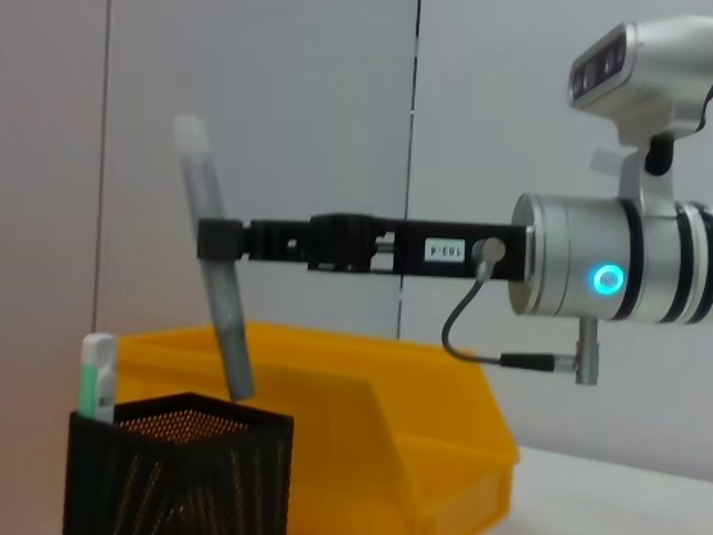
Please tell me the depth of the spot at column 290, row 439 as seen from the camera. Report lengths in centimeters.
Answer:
43.0 cm, roughly.
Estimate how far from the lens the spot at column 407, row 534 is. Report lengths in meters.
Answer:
The camera is 0.463 m from the spot at column 407, row 534.
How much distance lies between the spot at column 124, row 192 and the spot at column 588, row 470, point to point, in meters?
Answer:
~0.452 m
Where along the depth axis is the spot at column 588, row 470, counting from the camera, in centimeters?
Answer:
I'd estimate 78.8 cm.
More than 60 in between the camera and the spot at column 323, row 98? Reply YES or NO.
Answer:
NO
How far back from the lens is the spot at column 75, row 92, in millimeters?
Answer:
It's 552 mm away.
